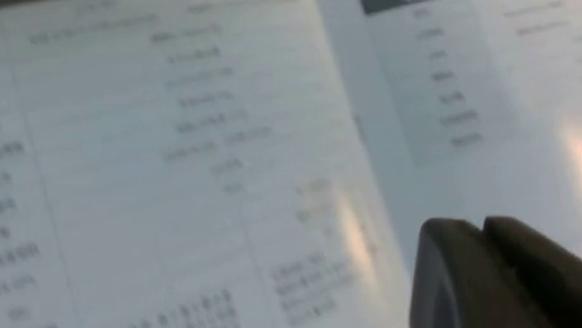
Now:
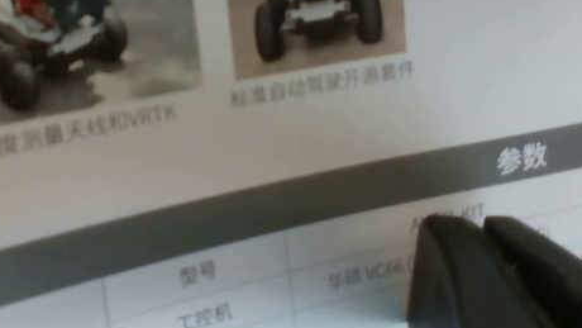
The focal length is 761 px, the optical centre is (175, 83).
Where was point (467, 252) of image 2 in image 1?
on the gripper
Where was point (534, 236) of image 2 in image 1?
on the gripper
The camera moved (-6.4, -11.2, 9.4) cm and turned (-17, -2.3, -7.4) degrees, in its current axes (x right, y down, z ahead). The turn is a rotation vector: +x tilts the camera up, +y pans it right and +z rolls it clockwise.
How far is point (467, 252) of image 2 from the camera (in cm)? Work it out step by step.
Match in image 1: it moves with the camera, so can't triangulate
Depth by eye ≈ 9.7 cm
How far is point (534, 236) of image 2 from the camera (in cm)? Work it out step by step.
Match in image 1: it moves with the camera, so can't triangulate
Depth by eye ≈ 10.3 cm
